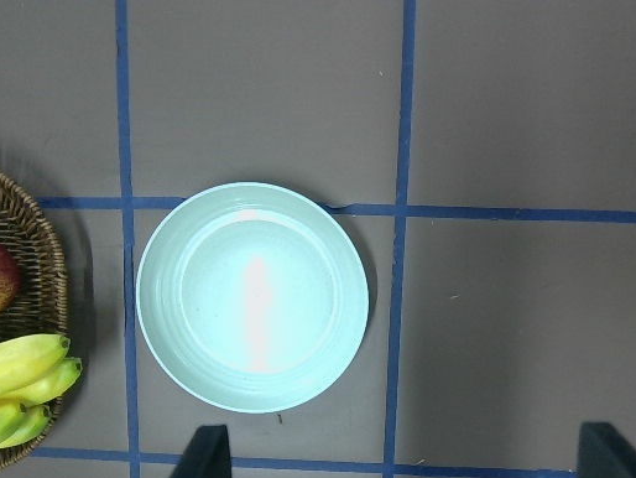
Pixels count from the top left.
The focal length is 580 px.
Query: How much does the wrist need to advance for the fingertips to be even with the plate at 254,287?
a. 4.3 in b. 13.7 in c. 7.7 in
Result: b.
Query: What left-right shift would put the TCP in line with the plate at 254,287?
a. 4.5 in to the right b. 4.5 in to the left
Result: b.
